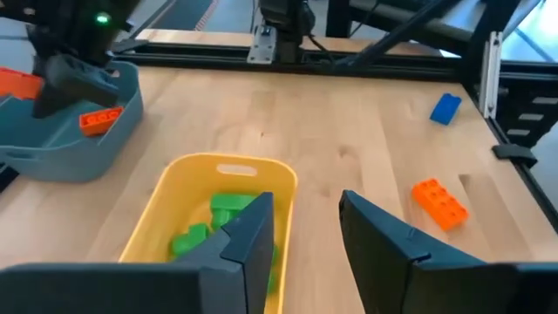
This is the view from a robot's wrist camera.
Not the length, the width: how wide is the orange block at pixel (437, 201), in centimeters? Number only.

3.7

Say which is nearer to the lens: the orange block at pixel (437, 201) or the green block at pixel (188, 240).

green block

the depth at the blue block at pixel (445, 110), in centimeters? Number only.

49.2

